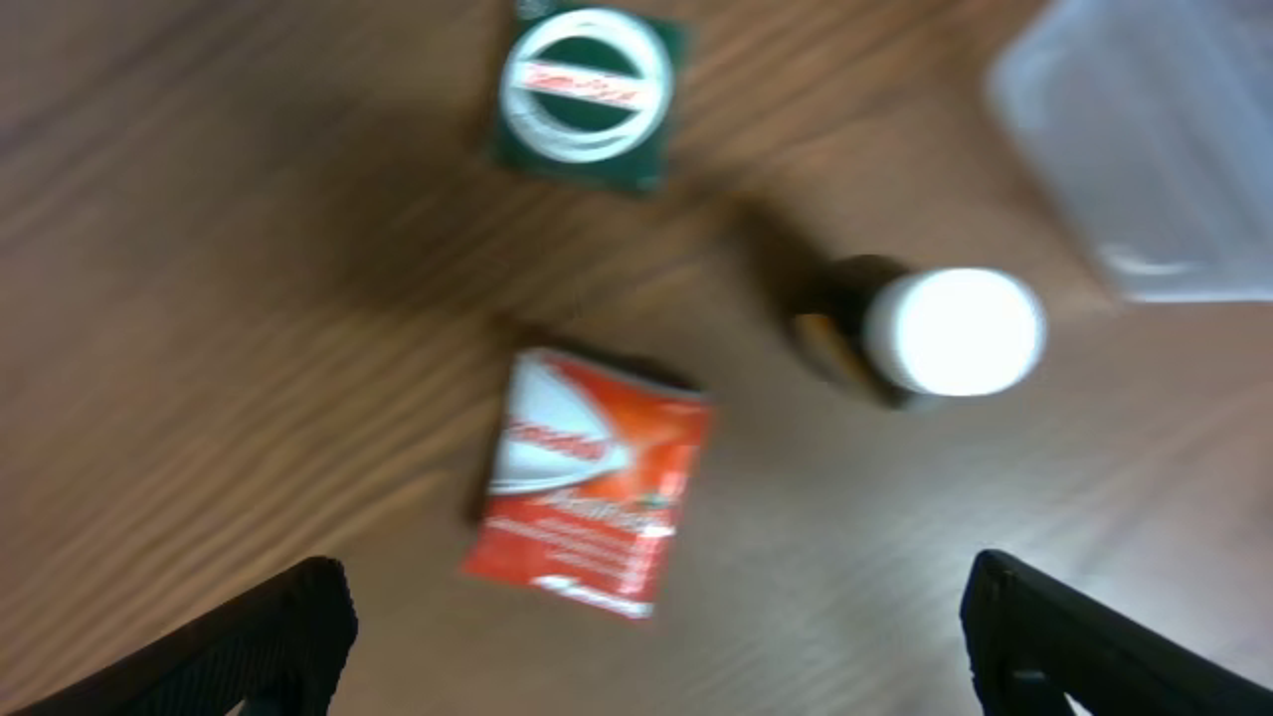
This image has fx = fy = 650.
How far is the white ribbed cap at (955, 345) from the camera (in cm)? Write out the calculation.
Actual size ~ 2.9 cm
Endpoints: (955, 269), (955, 394)
Size in pixels = 394 - 269 = 125 px
Distance from the camera = focal length * actual size / size in pixels = 650 * 2.9 / 125 = 15.1 cm
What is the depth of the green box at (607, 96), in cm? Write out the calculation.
Actual size ~ 6.4 cm
Endpoints: (500, 79), (669, 107)
Size in pixels = sqrt((669 - 500)**2 + (107 - 79)**2) = 171 px
Distance from the camera = focal length * actual size / size in pixels = 650 * 6.4 / 171 = 24.3 cm
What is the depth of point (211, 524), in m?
0.28
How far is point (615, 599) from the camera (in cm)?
23.1
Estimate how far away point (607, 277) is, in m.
0.27
